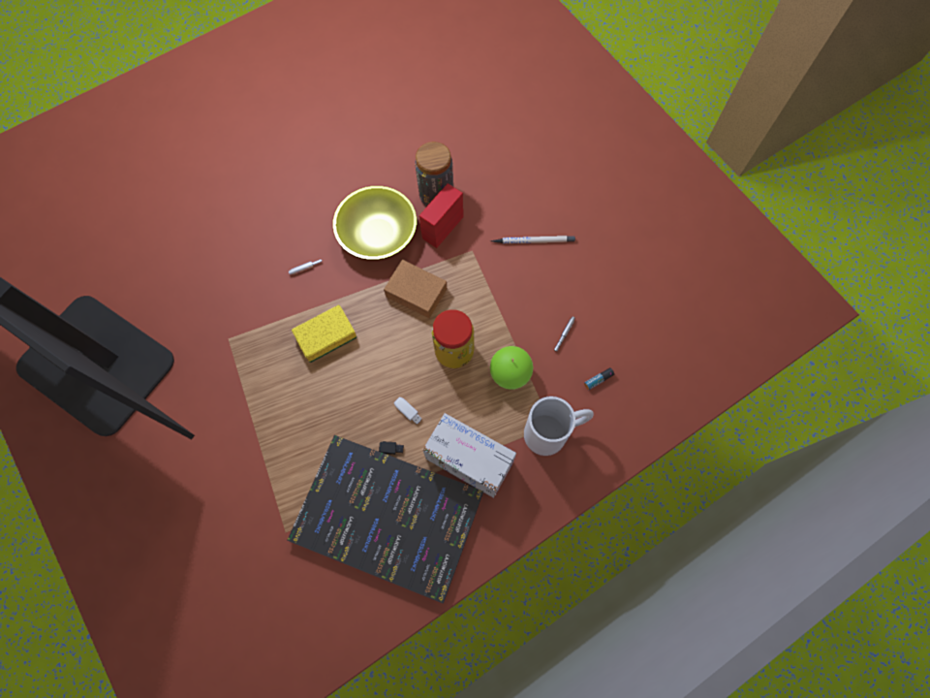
[request] what length is the box @ [469, 455]
(1) 12.2 cm (2) 5.8 cm (3) 25.5 cm
[reply] 1
[request] how wide the box @ [469, 455] is?
(1) 12.2 cm (2) 7.0 cm
[reply] 2
[request] width check, the jar @ [452, 338] vs 4.6 cm: is it wider
(1) No (2) Yes
[reply] 2
[request] Check whether the width of the bowl @ [375, 223] is under 9 cm.
(1) Yes (2) No
[reply] 2
[request] Measure the straight-line distance from the battery @ [599, 378] to the bowl @ [375, 223].
(1) 47.7 cm (2) 96.0 cm
[reply] 1
